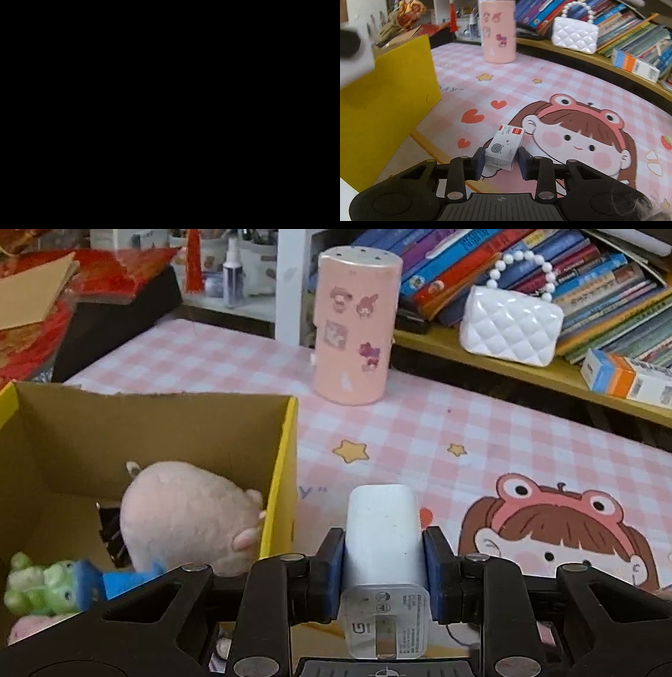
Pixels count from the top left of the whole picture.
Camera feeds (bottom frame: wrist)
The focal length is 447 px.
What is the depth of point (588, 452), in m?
0.495
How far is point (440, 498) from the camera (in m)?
0.399
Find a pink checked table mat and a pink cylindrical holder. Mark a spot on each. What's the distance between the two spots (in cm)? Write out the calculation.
Pink checked table mat: at (506, 448), depth ≈ 47.8 cm
Pink cylindrical holder: at (354, 329), depth ≈ 44.7 cm
Gap in the image plane ≈ 20.5 cm
Depth gap = 47.8 - 44.7 = 3.1 cm
Distance = √(gap in the image plane² + depth gap²) = √(20.5² + 3.1²) = 20.7 cm
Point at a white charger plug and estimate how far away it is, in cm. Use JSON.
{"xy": [383, 555], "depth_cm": 12.5}
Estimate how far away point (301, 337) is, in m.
0.604
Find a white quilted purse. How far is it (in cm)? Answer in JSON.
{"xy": [509, 329], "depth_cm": 53.6}
